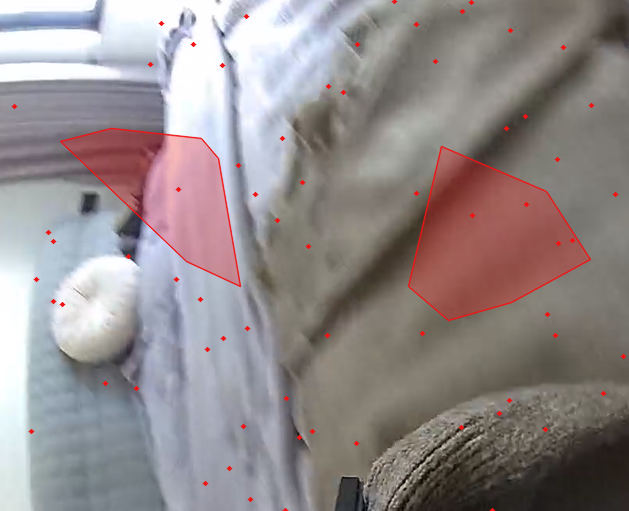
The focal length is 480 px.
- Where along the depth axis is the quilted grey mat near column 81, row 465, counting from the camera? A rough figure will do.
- around 1254 millimetres
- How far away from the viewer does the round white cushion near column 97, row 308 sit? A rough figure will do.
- around 1450 millimetres
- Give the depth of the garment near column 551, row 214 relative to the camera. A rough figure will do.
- around 192 millimetres
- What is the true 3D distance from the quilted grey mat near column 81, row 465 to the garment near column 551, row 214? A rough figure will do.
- around 1484 millimetres
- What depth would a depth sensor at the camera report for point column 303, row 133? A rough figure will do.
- around 450 millimetres
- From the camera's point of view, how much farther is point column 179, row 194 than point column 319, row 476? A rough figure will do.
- around 654 millimetres
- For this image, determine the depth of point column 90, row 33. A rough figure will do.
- around 1816 millimetres
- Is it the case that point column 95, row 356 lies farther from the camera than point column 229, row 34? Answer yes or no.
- yes
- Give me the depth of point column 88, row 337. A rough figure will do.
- around 1402 millimetres
